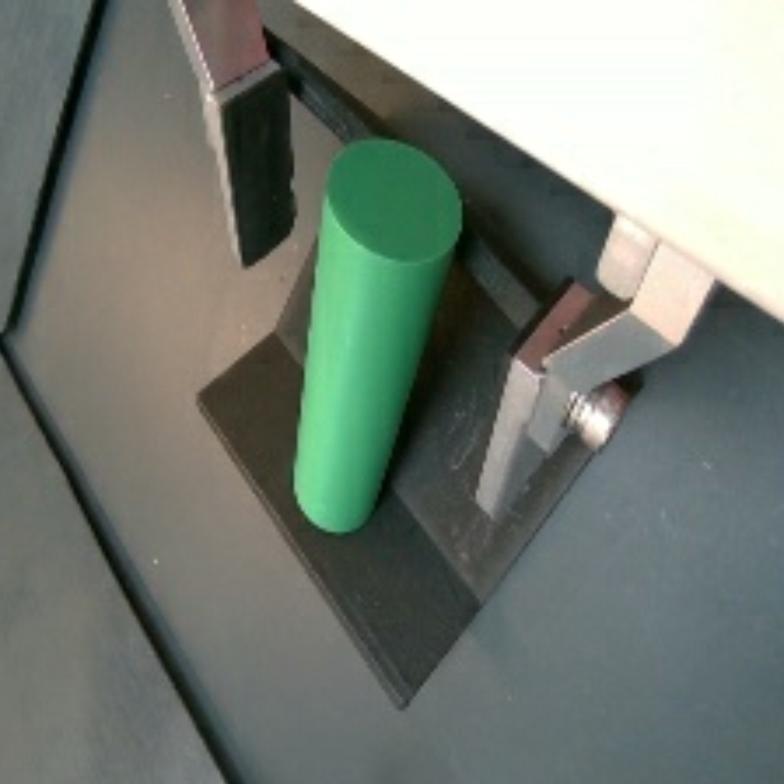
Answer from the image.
required jaw opening for the green peg:
3.0 cm
